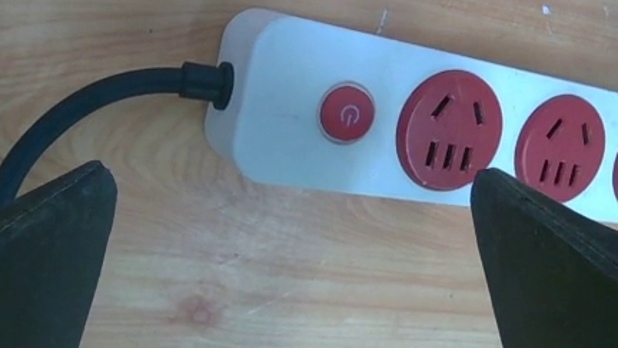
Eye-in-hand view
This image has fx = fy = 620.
Q: Along the line the hand is pointing, how far ahead of the fingertips does the round red switch near [346, 106] lie (cm)? Format: JSON
A: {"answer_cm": 2.6}
Q: State the lateral offset of the round red switch near [346, 106] with respect to the gripper tips. Report lengths in cm. Format: JSON Count right as positive.
A: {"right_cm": 1.4}
